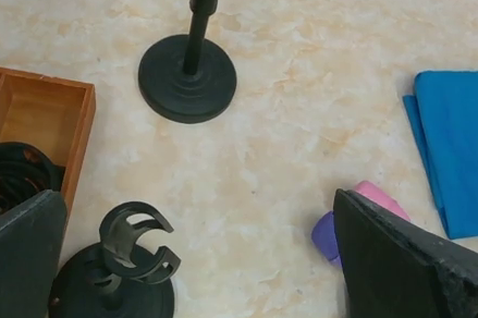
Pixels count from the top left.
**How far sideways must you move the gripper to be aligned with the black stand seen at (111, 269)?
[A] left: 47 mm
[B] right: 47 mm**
[A]

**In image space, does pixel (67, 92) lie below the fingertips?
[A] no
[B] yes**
[A]

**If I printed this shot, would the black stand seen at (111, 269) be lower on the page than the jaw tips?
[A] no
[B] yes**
[B]

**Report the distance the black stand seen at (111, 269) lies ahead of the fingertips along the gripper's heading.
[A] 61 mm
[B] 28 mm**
[B]

